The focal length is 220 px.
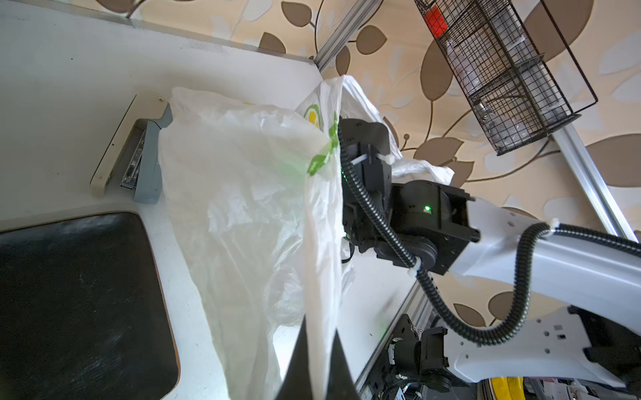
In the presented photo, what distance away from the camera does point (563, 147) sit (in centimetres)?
44.8

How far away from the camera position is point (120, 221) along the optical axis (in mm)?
264

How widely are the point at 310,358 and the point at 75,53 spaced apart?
1.581 feet

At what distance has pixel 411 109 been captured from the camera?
25.14 inches

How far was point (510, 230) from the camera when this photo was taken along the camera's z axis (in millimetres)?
195

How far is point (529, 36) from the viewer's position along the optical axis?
1.448 feet

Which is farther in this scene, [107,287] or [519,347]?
[519,347]

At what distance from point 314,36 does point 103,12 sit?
475 mm

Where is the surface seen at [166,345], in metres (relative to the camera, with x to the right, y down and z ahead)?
(-0.175, 0.156, 0.254)

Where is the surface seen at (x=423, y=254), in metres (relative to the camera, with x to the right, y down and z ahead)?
(0.087, 0.043, 0.190)

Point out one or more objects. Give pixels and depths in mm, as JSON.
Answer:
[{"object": "grey-white stapler", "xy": [135, 159], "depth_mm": 288}]

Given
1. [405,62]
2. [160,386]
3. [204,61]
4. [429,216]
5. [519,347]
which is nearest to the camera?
[429,216]

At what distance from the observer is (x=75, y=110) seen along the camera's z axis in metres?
0.29

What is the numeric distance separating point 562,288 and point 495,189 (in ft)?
1.45

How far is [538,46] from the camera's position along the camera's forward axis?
0.44 metres

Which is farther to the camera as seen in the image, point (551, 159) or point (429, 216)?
point (551, 159)

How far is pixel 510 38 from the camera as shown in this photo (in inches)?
17.73

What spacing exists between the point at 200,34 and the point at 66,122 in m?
0.32
